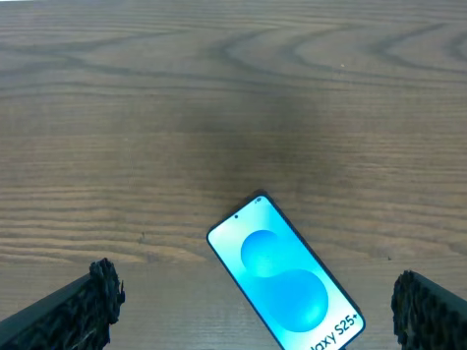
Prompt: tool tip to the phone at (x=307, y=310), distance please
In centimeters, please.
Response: 21.6 cm

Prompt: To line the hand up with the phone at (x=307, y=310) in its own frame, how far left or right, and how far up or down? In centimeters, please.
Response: right 4.6 cm, then down 16.2 cm

